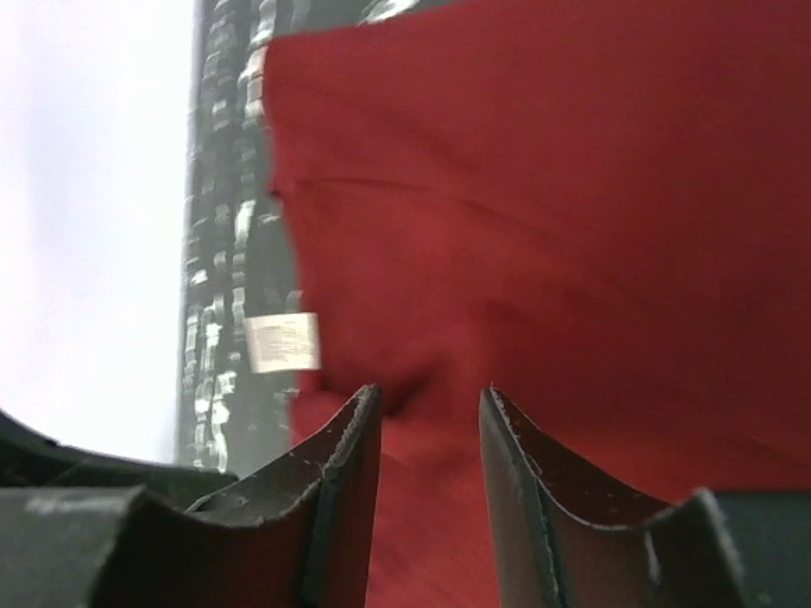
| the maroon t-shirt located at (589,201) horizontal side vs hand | Right |
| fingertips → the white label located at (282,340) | 16.1 centimetres |
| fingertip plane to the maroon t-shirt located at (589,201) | 4.6 centimetres |
